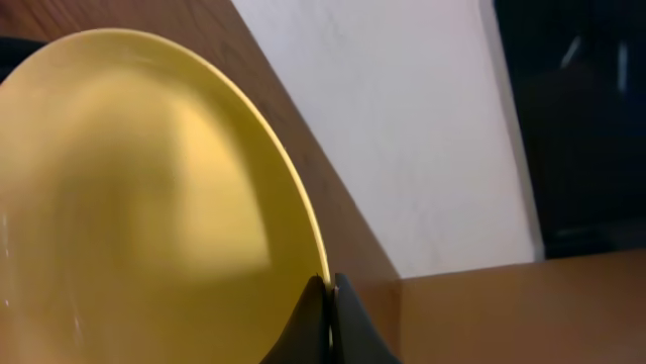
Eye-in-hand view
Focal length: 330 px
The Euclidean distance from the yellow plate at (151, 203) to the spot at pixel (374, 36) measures 51 cm.
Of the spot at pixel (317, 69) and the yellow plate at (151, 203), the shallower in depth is the yellow plate at (151, 203).
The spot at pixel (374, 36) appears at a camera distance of 55 cm.
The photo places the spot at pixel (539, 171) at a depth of 67 cm.
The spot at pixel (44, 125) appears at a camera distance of 12 cm.
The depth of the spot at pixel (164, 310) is 13 cm.
